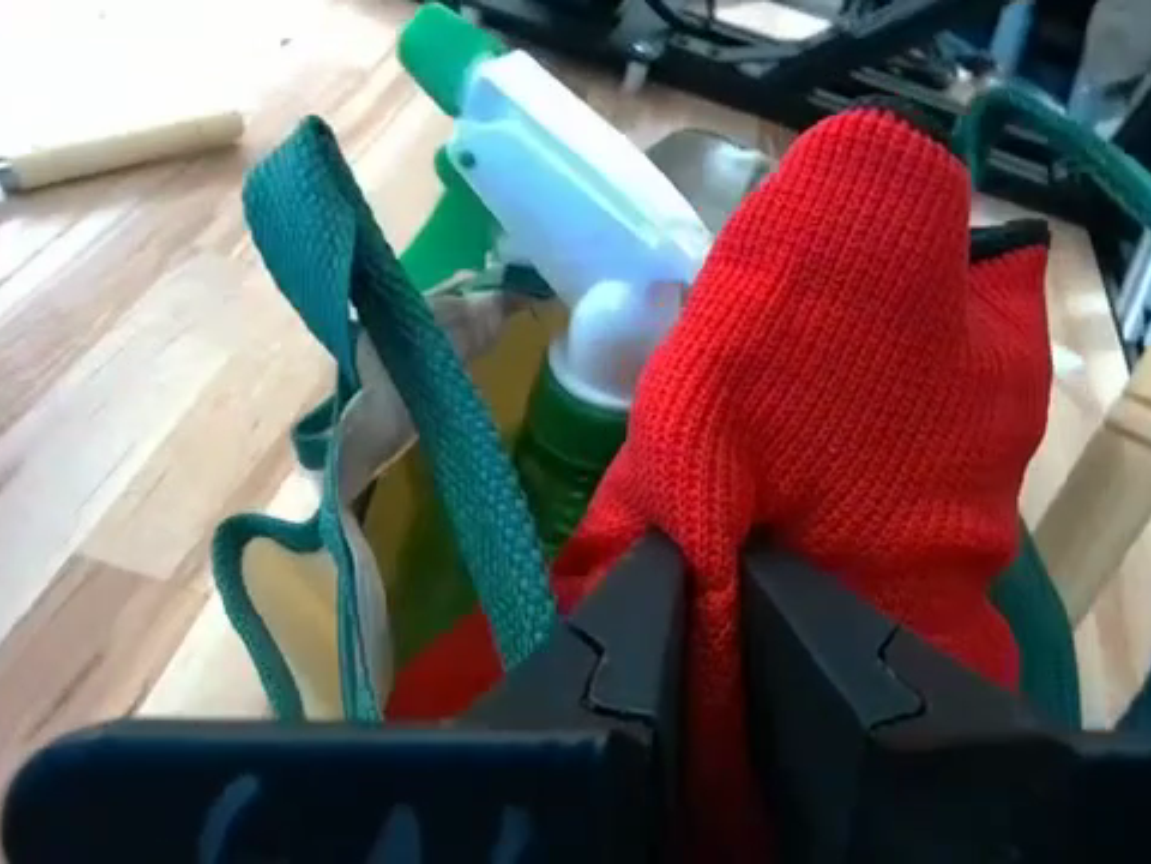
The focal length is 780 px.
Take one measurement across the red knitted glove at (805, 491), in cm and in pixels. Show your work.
Physical size ≈ 5.6 cm
Edges: (631, 411), (993, 577)
Apparent size = √((993 - 631)² + (577 - 411)²) = 398 px
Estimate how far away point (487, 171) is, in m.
0.158
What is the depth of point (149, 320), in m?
0.303
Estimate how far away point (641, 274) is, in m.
0.144
